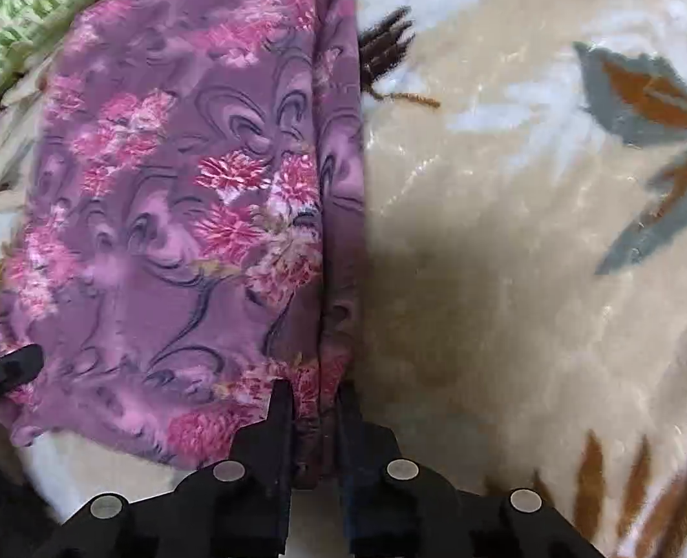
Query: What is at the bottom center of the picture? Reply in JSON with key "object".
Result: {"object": "black gripper"}
Query: Does the gap between the lens and the spot at 249,294 exceed 2 inches?
Result: yes
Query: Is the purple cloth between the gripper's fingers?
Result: Yes, part of the purple cloth is between the gripper's fingers.
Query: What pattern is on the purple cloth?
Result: It has pink flowers and dark swirls.
